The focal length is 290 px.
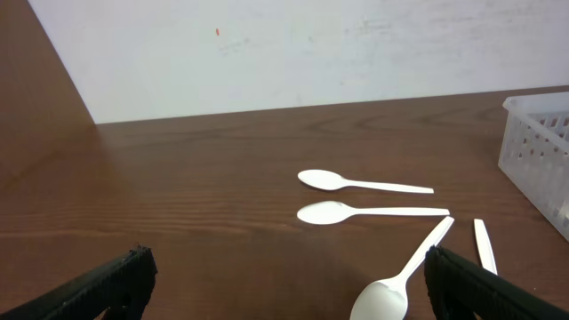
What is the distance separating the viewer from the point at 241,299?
264mm

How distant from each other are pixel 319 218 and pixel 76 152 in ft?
1.702

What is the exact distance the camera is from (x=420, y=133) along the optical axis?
18.29 inches

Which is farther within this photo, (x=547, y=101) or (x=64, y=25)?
(x=64, y=25)

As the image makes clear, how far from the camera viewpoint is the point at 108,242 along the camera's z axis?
347 mm

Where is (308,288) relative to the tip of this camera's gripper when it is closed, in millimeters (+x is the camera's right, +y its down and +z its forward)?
(21, 84, 170)

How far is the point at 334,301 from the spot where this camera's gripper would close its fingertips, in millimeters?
186

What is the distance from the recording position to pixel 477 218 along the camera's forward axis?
1.011 feet

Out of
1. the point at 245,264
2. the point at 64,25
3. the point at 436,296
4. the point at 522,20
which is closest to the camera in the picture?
the point at 436,296

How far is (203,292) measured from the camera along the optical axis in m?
0.274

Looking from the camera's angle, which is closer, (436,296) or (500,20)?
(436,296)

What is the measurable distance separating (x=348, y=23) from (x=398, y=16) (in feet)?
0.274

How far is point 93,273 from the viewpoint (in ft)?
0.236

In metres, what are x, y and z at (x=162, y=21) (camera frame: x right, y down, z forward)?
(-0.231, -0.258, 0.531)

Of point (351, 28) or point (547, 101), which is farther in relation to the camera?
point (351, 28)

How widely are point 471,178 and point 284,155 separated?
0.259 m

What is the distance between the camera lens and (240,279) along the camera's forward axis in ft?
0.925

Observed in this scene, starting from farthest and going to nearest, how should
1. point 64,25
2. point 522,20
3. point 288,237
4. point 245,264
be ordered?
point 64,25 > point 522,20 > point 288,237 > point 245,264

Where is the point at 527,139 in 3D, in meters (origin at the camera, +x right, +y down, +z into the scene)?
(0.255, -0.023, 0.302)

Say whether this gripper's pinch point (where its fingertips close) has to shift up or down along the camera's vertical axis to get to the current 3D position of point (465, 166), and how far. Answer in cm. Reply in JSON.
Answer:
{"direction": "up", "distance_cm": 2.6}

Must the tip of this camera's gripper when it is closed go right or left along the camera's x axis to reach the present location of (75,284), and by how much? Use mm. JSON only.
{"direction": "left", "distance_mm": 48}

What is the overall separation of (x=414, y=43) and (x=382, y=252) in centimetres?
39.7

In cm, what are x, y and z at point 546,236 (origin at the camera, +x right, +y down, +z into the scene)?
(25.5, 7.4, 28.1)

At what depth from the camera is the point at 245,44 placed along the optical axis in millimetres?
540

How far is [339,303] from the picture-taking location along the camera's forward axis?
0.819ft

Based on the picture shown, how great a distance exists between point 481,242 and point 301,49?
41.6cm

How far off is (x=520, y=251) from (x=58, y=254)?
1.636 feet
